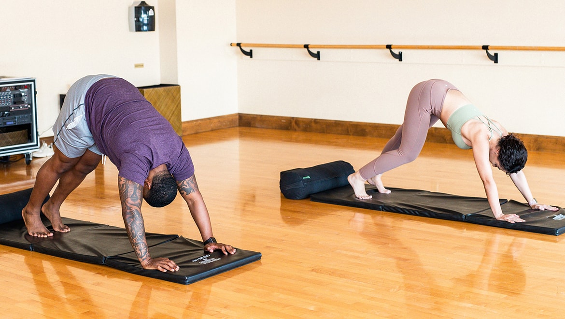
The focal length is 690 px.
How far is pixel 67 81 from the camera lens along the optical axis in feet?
20.6

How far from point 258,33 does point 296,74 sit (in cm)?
66

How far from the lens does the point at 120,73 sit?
673 centimetres

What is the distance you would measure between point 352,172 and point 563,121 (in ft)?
7.62

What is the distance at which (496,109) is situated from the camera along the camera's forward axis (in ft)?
20.4

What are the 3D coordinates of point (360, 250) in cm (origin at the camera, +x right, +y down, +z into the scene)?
(38, 44, 333)

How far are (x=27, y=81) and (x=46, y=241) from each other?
2546 mm

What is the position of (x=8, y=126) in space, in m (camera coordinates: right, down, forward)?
(-2.17, -0.26, 5.46)

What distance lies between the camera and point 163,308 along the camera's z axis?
2588 millimetres

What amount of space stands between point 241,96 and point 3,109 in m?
3.04

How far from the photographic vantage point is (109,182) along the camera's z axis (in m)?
5.02

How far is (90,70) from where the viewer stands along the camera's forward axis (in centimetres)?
644

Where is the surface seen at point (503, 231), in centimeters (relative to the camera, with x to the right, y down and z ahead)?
(117, 38, 363)

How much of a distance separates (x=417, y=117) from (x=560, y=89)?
7.96 feet

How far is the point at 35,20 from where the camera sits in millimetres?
5934

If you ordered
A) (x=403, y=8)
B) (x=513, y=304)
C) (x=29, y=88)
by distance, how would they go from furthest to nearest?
(x=403, y=8)
(x=29, y=88)
(x=513, y=304)

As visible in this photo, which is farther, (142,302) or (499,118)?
(499,118)

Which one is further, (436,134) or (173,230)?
(436,134)

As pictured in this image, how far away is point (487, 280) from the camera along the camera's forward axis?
288 cm

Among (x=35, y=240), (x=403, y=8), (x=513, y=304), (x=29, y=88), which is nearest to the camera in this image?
(x=513, y=304)

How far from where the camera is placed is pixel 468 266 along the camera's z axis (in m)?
3.07

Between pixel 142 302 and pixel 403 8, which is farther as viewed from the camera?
pixel 403 8

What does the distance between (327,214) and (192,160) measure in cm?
207
